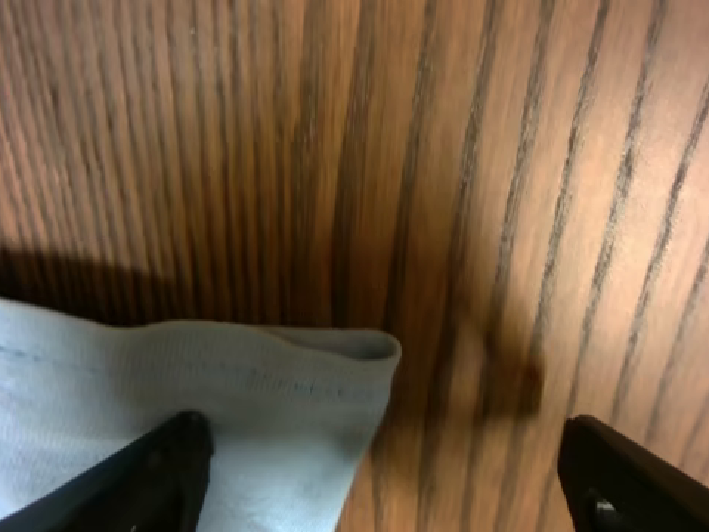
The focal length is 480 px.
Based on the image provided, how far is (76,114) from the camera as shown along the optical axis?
8.2 centimetres

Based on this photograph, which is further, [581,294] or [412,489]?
[412,489]

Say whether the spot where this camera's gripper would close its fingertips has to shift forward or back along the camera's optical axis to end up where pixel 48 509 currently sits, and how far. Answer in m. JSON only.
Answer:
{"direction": "back", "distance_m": 0.034}

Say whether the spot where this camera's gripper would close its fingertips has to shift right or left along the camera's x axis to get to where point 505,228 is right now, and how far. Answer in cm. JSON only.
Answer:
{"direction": "right", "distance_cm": 2.2}

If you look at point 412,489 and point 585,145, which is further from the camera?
point 412,489

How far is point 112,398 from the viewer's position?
9.1 centimetres

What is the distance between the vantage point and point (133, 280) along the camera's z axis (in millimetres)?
93

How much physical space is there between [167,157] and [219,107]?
0.01 meters

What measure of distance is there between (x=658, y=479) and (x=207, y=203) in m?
0.08

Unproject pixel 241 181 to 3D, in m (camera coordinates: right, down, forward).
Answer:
(-0.020, -0.015, 0.085)

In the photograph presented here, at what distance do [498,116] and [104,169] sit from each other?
68mm

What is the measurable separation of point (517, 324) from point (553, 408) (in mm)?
24

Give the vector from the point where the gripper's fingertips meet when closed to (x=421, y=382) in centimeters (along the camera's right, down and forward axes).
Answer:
(0.8, -1.0, 0.6)

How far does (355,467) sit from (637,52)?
9.6 centimetres

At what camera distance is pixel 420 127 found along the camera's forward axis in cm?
8.1

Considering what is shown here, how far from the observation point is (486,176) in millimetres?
83

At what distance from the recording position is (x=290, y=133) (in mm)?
81

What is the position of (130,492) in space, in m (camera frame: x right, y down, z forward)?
(-0.032, 0.032, 0.070)

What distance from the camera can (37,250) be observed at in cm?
9.1

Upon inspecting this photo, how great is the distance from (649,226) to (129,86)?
0.310 feet

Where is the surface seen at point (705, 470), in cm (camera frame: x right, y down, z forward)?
(8.4, 4.9, 10.9)

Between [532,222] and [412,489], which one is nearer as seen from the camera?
[532,222]

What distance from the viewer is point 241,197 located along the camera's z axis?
87mm

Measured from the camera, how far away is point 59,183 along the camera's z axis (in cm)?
8.6

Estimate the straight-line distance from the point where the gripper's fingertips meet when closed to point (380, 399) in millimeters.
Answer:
8
